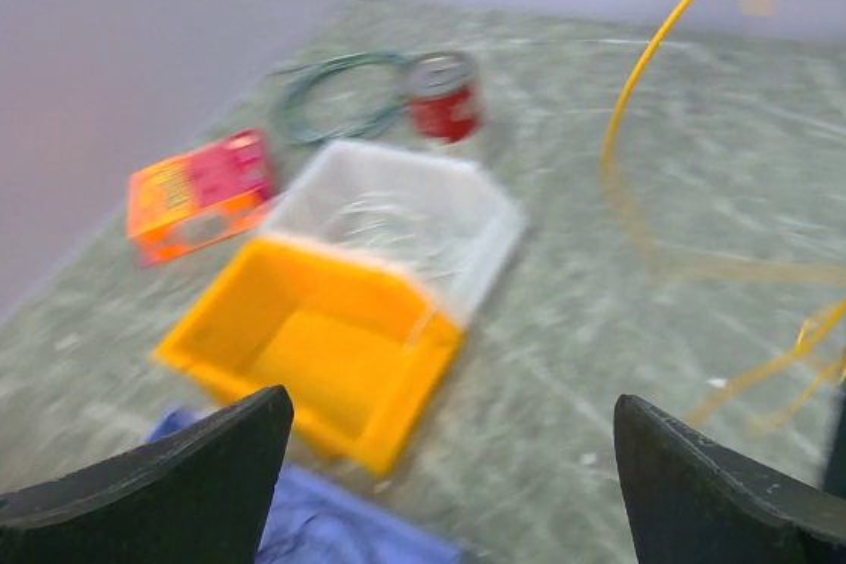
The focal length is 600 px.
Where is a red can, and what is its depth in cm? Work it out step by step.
Location: (441, 80)
Endpoints: (437, 52), (447, 141)
Size in pixels = √((447 - 437)² + (141 - 52)²) = 90 px
True size ≈ 8.1 cm
Depth = focal length × true size / size in pixels = 600 × 8.1 / 90 = 54.0 cm
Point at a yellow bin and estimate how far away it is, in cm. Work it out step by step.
Location: (360, 348)
Endpoints: (209, 289), (427, 400)
Size in pixels = √((427 - 209)² + (400 - 289)²) = 245 px
True size ≈ 18.5 cm
Depth = focal length × true size / size in pixels = 600 × 18.5 / 245 = 45.3 cm
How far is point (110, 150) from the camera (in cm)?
63.2
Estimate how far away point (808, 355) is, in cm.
41.4
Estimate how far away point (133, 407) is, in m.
0.495
